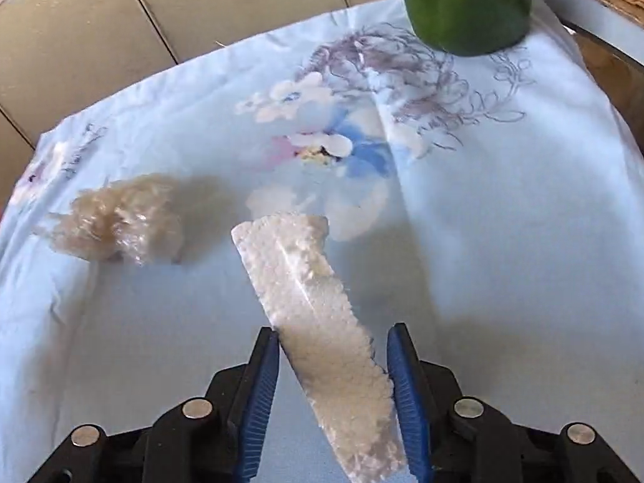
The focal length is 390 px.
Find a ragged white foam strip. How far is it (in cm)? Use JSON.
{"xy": [325, 342], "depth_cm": 11.6}
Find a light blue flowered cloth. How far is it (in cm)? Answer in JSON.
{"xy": [495, 207], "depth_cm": 15.9}
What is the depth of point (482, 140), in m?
0.182
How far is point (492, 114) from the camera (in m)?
0.190
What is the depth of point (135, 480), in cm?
6.1
